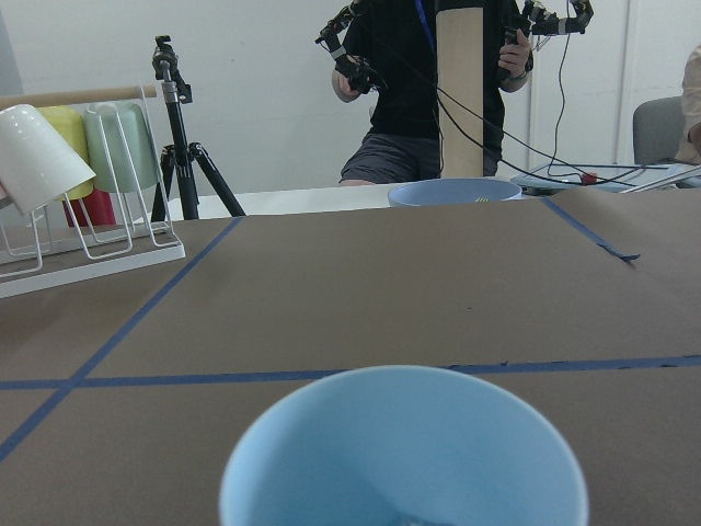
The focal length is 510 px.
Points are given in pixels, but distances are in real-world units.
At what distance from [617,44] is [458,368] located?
97.82 inches

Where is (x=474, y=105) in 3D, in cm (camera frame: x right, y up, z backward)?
(28.6, 37.0, -117.7)

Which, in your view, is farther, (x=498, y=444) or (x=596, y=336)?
(x=596, y=336)

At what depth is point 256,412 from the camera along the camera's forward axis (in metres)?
0.275

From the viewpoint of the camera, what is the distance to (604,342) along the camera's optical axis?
0.314m

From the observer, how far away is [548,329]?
0.334m

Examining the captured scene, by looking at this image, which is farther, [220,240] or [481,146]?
[481,146]

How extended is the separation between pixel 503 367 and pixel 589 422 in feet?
0.196

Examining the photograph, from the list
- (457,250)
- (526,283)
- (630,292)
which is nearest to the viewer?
(630,292)

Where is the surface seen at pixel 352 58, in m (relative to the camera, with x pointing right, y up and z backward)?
(0.003, 0.576, -1.416)

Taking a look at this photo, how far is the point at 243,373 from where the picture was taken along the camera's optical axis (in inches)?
12.33

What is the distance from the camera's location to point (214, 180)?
87.1cm

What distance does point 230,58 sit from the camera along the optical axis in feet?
7.565

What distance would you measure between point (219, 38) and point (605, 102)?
177.8 centimetres

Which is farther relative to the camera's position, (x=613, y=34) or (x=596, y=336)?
(x=613, y=34)

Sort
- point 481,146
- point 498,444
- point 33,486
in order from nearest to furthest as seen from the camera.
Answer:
point 498,444
point 33,486
point 481,146

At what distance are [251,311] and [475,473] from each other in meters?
0.256

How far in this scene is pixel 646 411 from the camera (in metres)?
0.249

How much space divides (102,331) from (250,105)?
216.4 cm

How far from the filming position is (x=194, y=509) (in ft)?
0.703

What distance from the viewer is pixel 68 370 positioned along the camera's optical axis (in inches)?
13.13

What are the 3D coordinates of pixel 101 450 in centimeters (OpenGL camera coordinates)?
(-12.5, -9.3, -25.5)

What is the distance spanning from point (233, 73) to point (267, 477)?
2418 mm
